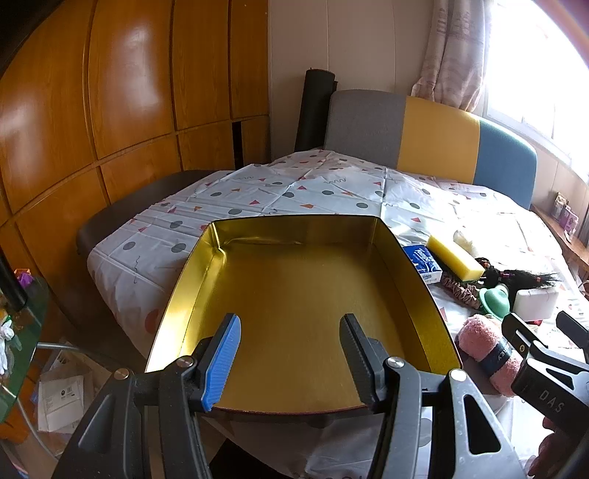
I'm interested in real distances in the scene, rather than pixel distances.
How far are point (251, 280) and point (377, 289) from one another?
0.16 meters

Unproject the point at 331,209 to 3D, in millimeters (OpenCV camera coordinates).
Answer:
(88, -100, 461)

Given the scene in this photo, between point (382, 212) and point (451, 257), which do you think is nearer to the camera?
point (451, 257)

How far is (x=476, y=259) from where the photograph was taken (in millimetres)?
277

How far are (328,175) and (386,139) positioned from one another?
1.549ft

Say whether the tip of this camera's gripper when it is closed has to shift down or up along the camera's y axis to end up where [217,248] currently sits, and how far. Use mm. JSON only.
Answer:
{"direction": "up", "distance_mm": 47}

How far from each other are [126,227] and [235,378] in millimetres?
463

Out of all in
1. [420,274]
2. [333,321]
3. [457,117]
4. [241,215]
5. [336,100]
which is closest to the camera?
[333,321]

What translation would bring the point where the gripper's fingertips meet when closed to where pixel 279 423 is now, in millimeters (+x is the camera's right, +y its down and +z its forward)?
(-8, 100, 18)

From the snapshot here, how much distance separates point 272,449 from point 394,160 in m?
1.03

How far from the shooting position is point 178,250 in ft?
1.17

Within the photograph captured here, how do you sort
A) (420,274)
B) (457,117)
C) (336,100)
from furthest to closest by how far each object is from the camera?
(336,100) > (457,117) > (420,274)

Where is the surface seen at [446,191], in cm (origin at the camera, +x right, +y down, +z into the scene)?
(57.5, -24.3, 66.0)

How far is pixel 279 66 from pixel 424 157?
1.05 meters

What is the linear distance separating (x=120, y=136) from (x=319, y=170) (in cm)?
75.4

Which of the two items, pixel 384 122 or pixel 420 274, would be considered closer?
pixel 420 274

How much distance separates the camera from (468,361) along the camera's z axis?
17.9 centimetres

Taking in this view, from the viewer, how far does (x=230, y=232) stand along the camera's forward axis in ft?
1.05

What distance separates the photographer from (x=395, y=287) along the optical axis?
251 millimetres

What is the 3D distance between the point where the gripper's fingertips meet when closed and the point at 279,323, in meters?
0.11

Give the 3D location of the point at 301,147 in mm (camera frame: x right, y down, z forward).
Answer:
(64, -578, 1094)

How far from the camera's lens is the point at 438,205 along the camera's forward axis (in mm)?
532

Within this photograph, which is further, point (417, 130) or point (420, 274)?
point (417, 130)

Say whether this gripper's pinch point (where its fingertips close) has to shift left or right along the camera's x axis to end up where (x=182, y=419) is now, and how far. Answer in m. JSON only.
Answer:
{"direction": "left", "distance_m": 0.030}

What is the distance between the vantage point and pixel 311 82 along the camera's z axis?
36.90 inches

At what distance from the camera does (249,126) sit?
3.917 ft

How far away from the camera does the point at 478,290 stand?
23.1cm
